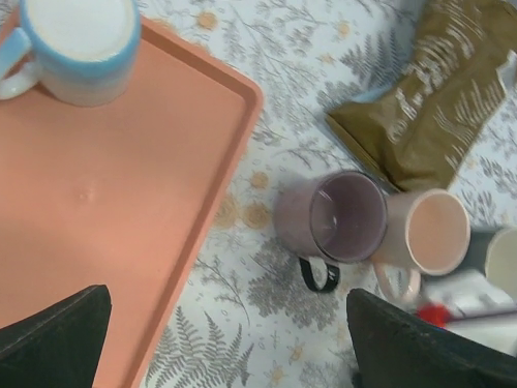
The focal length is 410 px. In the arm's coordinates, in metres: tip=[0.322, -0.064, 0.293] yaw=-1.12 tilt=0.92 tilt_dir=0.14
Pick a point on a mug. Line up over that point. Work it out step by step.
Mug: pixel (79, 39)
Spot straight below the gripper: (130, 262)
Gap right in the image ≈ -0.049 m
Gap up in the image ≈ 0.160 m
Image right, in the arm's axes = (cos(yaw), sin(yaw)) = (cos(-1.12), sin(-1.12)) = (0.436, -0.900)
Image up, in the arm's axes = (-sin(yaw), cos(yaw)) = (0.900, 0.436)
Move = gap right · image right + gap up · image up = -0.049 · (0.436, -0.900) + 0.160 · (0.900, 0.436) = (0.123, 0.114) m
Goal = tip + move = (0.322, -0.064) + (0.123, 0.114) = (0.445, 0.050) m
Distance to move = √(0.123² + 0.114²) = 0.168 m
Lined up before moving (within 0.02 m)? 0.168 ≥ 0.02, so no
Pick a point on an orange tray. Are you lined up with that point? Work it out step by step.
Orange tray: pixel (47, 198)
Spot straight below the gripper: (130, 262)
Gap right in the image ≈ -0.074 m
Gap up in the image ≈ 0.058 m
Image right, in the arm's axes = (cos(yaw), sin(yaw)) = (cos(-1.12), sin(-1.12)) = (0.436, -0.900)
Image up, in the arm's axes = (-sin(yaw), cos(yaw)) = (0.900, 0.436)
Move = gap right · image right + gap up · image up = -0.074 · (0.436, -0.900) + 0.058 · (0.900, 0.436) = (0.020, 0.092) m
Goal = tip + move = (0.322, -0.064) + (0.020, 0.092) = (0.342, 0.028) m
Distance to move = √(0.020² + 0.092²) = 0.094 m
Lined up (within 0.02 m)? 0.094 ≥ 0.02, so no
